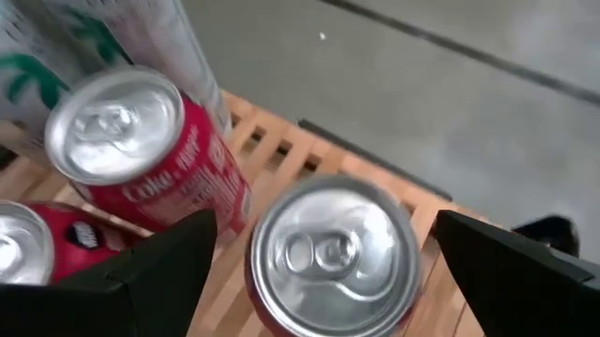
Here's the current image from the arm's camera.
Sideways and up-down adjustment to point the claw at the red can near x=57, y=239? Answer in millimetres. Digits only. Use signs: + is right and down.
(-99, +5)
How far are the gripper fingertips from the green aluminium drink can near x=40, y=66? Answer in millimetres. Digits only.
139
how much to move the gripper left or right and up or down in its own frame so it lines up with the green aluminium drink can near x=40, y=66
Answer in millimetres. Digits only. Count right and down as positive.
(-123, -51)
